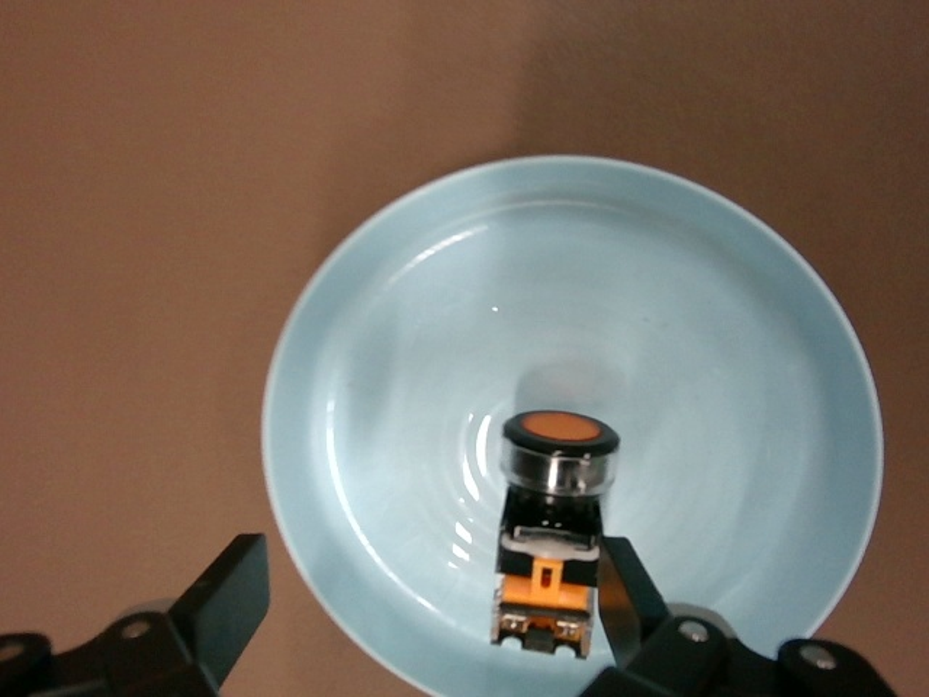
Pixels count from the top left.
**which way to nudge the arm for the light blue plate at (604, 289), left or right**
It's right for the light blue plate at (604, 289).

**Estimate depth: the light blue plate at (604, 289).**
It's roughly 173mm from the lens.

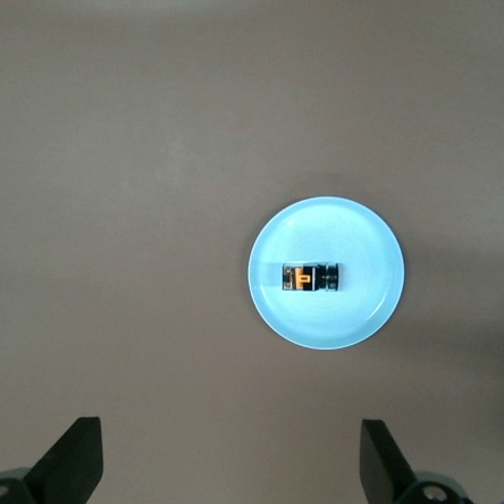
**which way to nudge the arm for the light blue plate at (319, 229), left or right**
It's right for the light blue plate at (319, 229).

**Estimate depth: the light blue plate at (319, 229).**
It's roughly 535mm from the lens.

